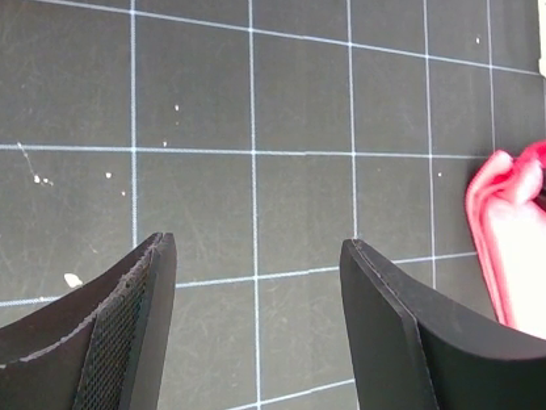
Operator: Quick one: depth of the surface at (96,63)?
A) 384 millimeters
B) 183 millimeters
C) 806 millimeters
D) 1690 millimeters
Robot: A) 384 millimeters
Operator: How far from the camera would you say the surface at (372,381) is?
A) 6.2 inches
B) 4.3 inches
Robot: B) 4.3 inches
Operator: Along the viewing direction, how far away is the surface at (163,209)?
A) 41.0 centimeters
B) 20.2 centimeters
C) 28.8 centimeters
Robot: A) 41.0 centimeters
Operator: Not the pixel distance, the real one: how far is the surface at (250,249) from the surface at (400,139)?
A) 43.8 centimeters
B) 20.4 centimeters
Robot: B) 20.4 centimeters
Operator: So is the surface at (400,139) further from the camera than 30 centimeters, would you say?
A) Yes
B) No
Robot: A) Yes
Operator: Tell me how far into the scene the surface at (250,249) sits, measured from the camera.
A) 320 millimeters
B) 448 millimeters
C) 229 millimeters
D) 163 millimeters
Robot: B) 448 millimeters
